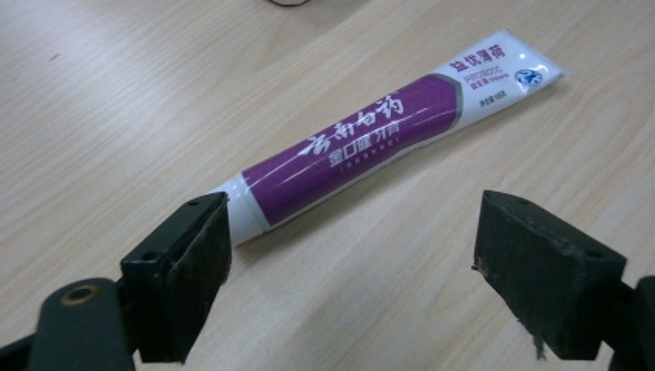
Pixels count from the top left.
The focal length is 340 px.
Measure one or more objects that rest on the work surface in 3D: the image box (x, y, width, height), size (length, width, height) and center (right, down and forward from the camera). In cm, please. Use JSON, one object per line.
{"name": "purple white toothpaste tube", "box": [210, 31, 354, 215], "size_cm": [18.4, 3.7, 3.1], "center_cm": [3.5, -2.8, 16.6]}

